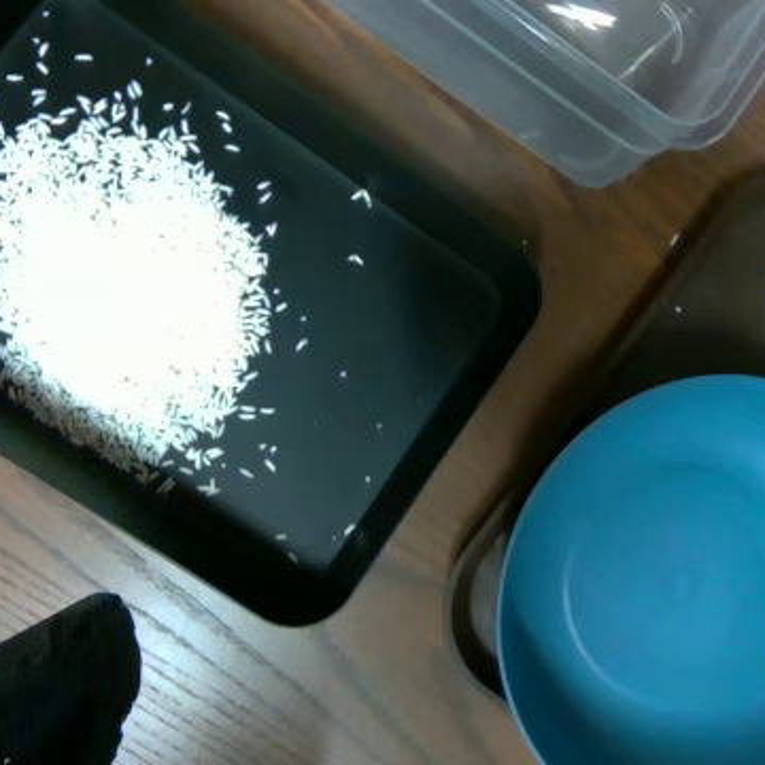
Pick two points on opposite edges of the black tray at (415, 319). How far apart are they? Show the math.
True span ~ 20.7 cm
Opposite edges: (17, 461), (264, 62)
Apparent span = sqrt((264 - 17)**2 + (461 - 62)**2) = 469 px
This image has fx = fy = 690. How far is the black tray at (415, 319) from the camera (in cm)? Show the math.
Distance from the camera = focal length * true span / apparent span = 690 * 20.7 / 469 = 30.5 cm
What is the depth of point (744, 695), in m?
0.34
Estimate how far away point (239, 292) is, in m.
0.31
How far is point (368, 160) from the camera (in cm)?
32.0
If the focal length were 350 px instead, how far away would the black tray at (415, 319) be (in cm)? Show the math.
Distance from the camera = focal length * true span / apparent span = 350 * 20.7 / 469 = 15.4 cm
